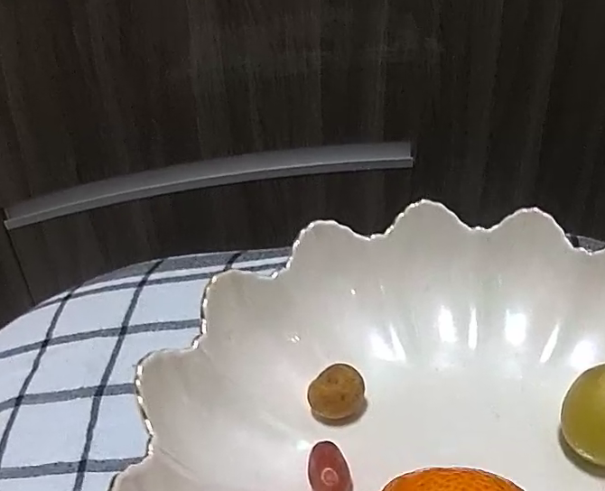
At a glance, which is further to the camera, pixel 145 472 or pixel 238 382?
pixel 238 382

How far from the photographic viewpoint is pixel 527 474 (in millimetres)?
218

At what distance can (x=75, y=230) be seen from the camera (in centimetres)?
76.3

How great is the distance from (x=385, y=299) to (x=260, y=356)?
0.076 metres

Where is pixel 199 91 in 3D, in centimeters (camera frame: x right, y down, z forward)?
(-13.7, -19.8, 68.3)

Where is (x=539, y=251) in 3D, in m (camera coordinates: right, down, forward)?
(0.130, 0.000, 0.290)

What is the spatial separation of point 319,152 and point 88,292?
407 millimetres

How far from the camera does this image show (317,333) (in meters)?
0.287

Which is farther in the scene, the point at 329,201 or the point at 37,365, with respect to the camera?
the point at 329,201

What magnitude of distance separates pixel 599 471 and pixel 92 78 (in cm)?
68.9

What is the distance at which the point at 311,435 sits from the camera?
255 mm

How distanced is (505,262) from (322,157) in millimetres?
466

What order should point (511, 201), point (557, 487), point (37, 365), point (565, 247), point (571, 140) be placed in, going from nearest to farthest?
point (557, 487)
point (565, 247)
point (37, 365)
point (571, 140)
point (511, 201)

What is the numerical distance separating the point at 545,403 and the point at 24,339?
34.4 cm

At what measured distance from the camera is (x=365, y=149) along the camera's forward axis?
0.734 meters

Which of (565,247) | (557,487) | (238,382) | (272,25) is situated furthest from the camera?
(272,25)

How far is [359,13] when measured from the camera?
25.14 inches

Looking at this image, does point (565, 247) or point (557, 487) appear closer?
point (557, 487)

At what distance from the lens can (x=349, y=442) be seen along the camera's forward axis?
0.817 ft

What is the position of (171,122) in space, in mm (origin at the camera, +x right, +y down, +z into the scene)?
(-174, -165, 701)

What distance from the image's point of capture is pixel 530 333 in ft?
0.923

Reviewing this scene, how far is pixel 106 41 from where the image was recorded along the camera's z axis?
0.638 m
